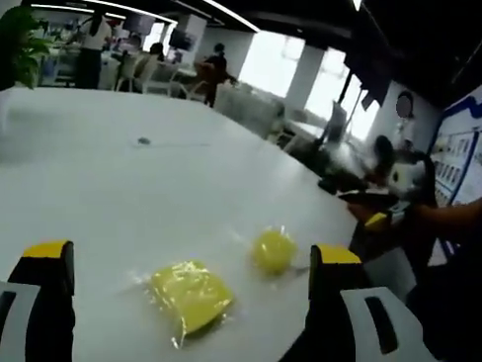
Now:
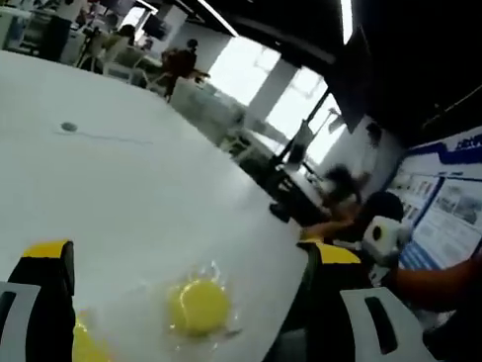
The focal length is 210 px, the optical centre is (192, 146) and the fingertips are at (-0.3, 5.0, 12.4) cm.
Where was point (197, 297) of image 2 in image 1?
[272, 241]
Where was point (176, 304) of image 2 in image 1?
[258, 247]
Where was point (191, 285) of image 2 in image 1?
[266, 234]
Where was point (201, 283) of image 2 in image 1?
[274, 233]
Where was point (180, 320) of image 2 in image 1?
[263, 259]
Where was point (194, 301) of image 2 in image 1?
[270, 243]
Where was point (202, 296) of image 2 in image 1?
[276, 240]
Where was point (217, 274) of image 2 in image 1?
[282, 228]
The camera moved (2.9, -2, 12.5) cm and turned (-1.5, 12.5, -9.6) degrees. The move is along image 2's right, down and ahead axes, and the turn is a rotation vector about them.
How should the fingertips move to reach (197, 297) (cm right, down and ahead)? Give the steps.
In image 1: (272, 241)
Lens distortion: too large to triangulate
Estimated depth ~ 21.0 cm
Right of the camera ~ 0.6 cm
Down from the camera ~ 18.5 cm
Offset = (right, down, depth) - fingertips = (0.6, 18.5, 21.0) - (-0.3, 5.0, 12.4) = (0.9, 13.5, 8.6) cm
Between the fingers? no
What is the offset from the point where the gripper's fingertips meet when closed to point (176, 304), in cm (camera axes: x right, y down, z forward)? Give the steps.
In image 1: (258, 247)
Lens distortion: too large to triangulate
Estimated depth ~ 19.8 cm
Right of the camera ~ -1.9 cm
Down from the camera ~ 18.7 cm
Offset = (right, down, depth) - fingertips = (-1.9, 18.7, 19.8) - (-0.3, 5.0, 12.4) = (-1.6, 13.7, 7.4) cm
Between the fingers? no
